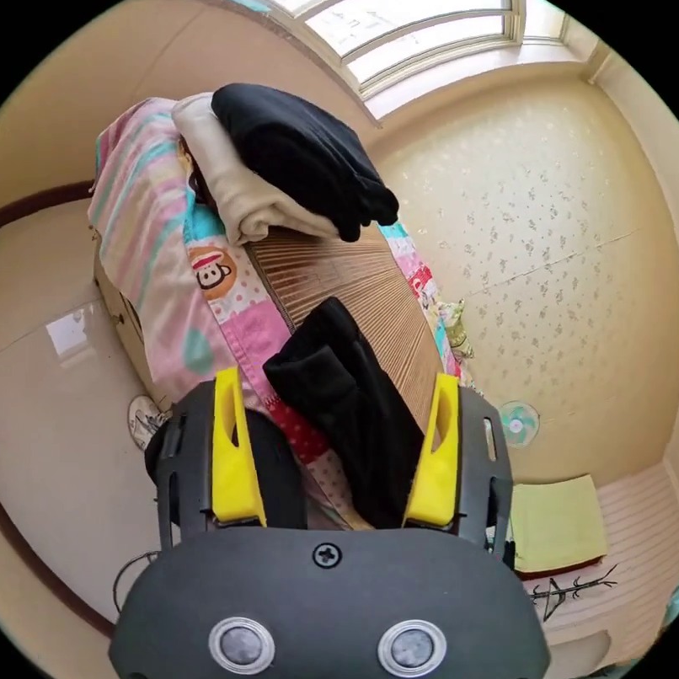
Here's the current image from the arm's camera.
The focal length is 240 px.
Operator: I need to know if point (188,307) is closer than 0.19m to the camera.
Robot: No
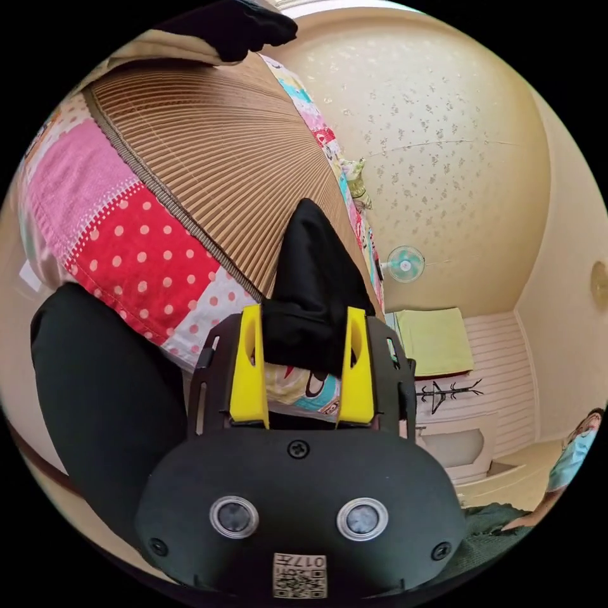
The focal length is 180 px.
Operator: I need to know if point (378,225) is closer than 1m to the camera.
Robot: No
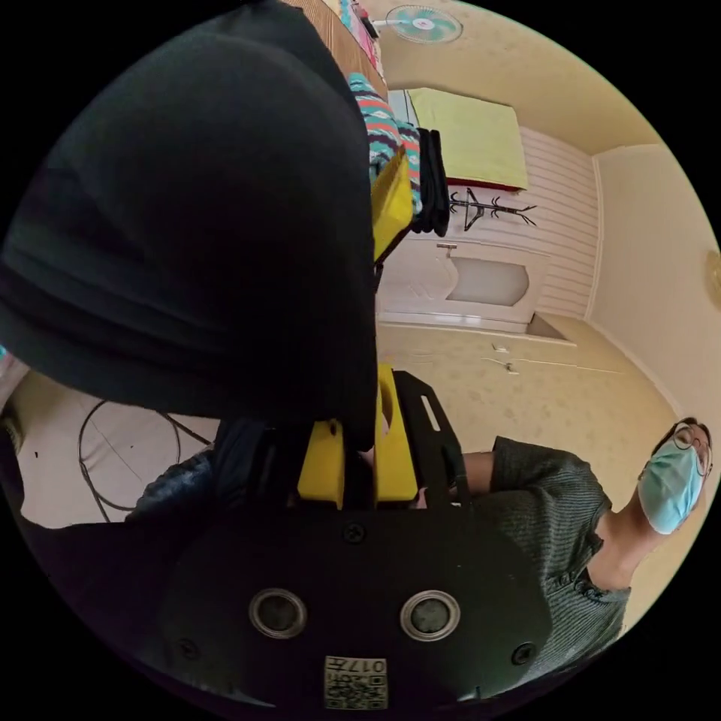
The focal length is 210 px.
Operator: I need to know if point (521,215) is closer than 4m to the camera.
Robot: Yes
